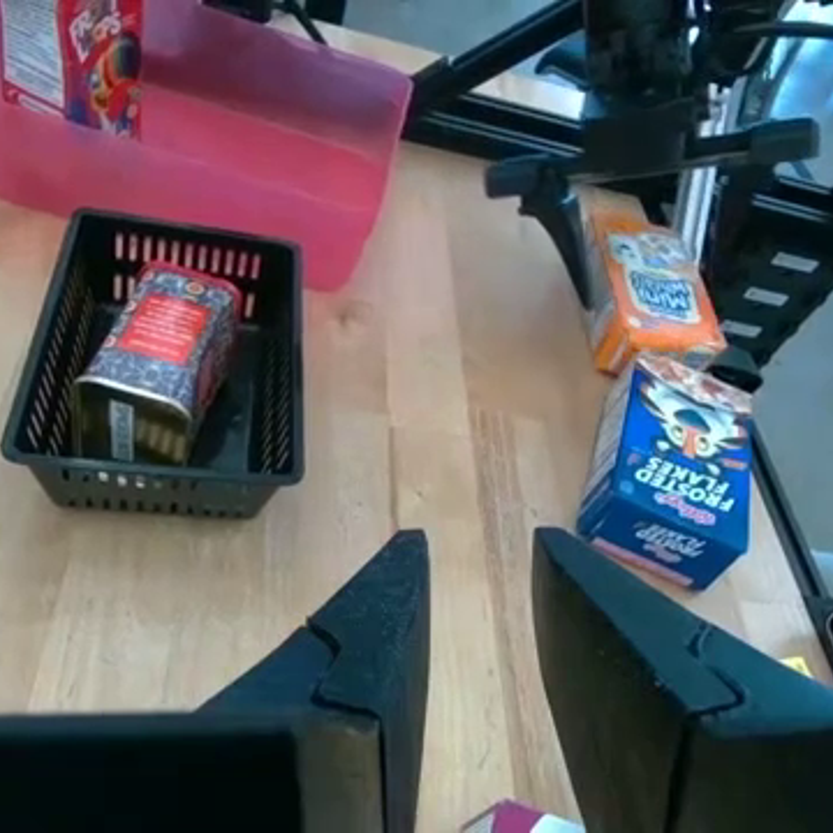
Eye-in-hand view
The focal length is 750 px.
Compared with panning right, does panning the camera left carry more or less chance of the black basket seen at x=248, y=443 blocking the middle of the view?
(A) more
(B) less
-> (A)
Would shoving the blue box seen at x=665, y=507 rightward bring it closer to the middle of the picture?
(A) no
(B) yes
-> (A)
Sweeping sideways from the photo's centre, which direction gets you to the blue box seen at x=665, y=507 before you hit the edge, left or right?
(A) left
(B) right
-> (B)
